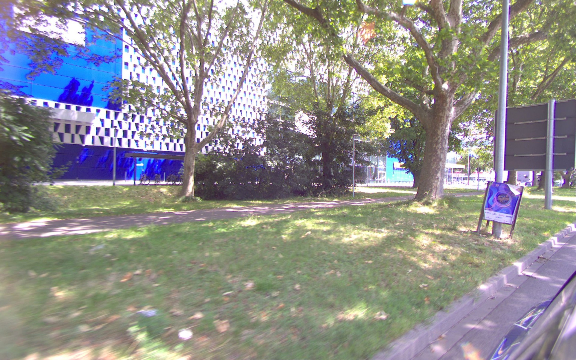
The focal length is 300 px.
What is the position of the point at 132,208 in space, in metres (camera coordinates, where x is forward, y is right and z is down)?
(14.73, -7.52, 1.49)

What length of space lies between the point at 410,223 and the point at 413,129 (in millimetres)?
31860

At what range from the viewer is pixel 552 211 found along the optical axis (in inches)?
456

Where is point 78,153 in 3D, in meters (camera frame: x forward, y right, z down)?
(25.30, -17.52, -1.92)

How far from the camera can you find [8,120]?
11089 mm

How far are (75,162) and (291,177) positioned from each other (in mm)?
18531

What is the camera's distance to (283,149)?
2086 centimetres

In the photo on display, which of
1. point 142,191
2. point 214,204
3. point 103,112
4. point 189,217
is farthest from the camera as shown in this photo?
point 103,112

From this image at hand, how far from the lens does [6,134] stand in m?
10.8

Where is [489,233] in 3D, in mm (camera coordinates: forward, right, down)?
(6783, 4667, 1256)

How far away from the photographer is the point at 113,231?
24.2ft

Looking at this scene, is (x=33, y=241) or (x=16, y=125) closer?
(x=33, y=241)

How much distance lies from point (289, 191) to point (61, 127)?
19432 mm

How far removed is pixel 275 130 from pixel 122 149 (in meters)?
15.3

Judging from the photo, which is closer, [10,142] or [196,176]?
[10,142]

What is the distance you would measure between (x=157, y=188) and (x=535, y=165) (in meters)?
23.4

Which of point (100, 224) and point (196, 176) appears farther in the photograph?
point (196, 176)

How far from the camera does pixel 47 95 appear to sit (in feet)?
78.5

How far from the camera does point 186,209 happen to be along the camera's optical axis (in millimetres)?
13445

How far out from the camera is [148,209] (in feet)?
44.0

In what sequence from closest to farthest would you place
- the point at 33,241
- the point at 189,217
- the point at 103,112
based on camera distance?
the point at 33,241 < the point at 189,217 < the point at 103,112

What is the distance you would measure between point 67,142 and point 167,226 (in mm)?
22876

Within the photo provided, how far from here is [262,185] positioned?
23.1m
